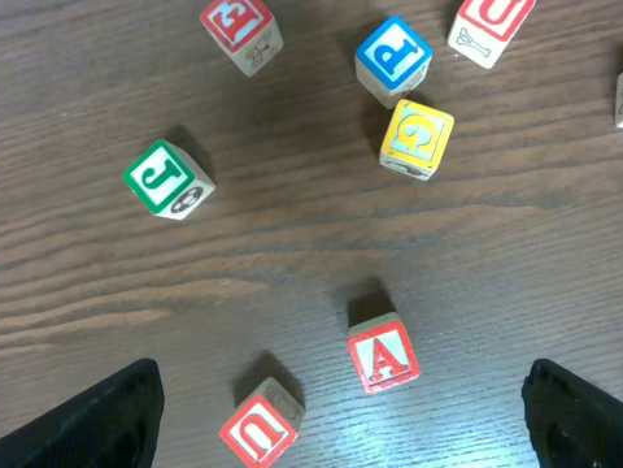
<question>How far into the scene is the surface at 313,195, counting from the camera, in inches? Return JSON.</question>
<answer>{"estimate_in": 9.6}</answer>
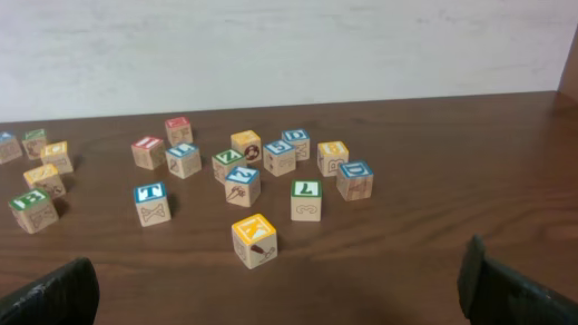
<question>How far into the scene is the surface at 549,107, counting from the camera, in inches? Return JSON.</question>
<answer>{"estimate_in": 23.8}</answer>
